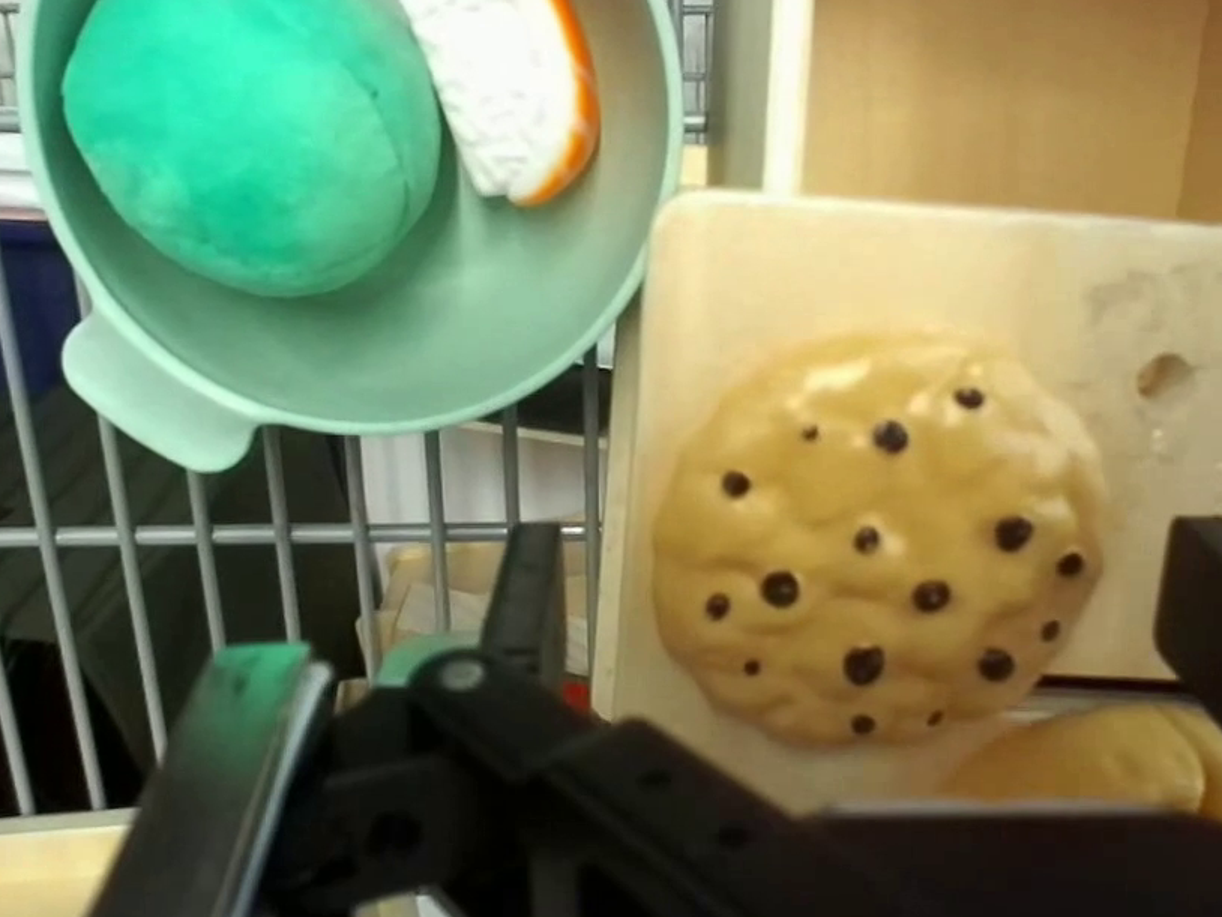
Between the cookie at (874, 532) and the green bowl at (401, 354), the distance is 0.126 m.
To grasp the cookie at (874, 532), the gripper must open about 0.064 m.
The estimated depth of the cookie at (874, 532) from the camera is 0.154 m.
By my estimate, the green bowl at (401, 354) is 0.239 m from the camera.
